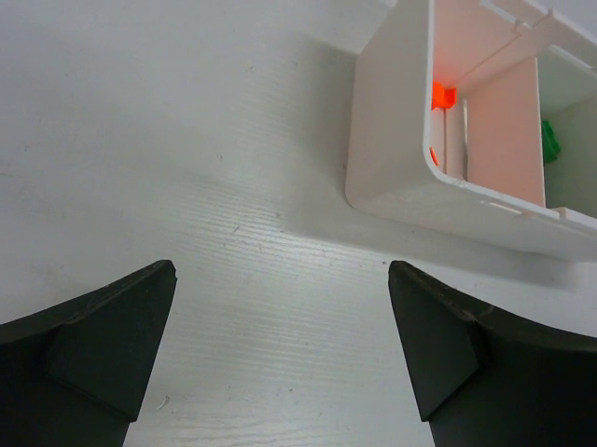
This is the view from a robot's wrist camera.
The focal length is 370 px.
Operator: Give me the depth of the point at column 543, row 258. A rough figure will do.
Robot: roughly 0.34 m
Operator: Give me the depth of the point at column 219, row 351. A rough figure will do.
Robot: roughly 0.20 m
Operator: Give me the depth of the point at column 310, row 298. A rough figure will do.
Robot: roughly 0.23 m
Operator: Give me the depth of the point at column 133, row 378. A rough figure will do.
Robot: roughly 0.11 m
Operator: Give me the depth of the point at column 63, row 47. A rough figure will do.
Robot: roughly 0.19 m
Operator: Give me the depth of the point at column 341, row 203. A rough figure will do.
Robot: roughly 0.25 m
